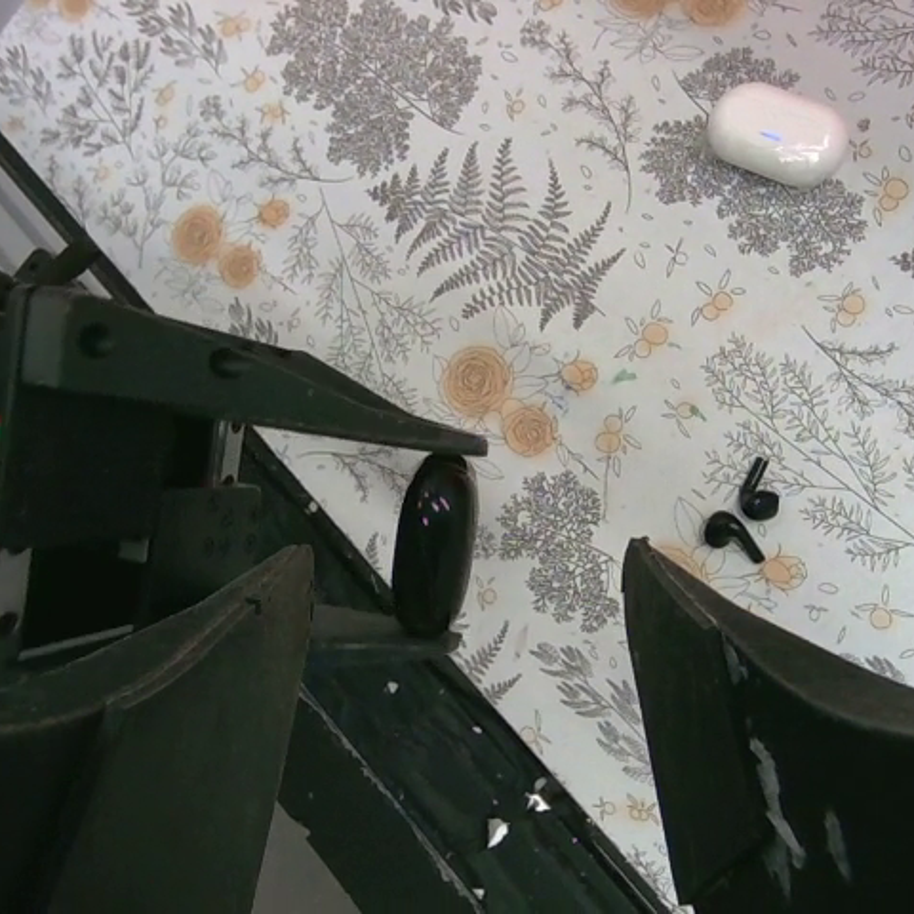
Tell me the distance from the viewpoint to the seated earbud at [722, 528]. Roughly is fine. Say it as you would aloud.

Fourteen inches

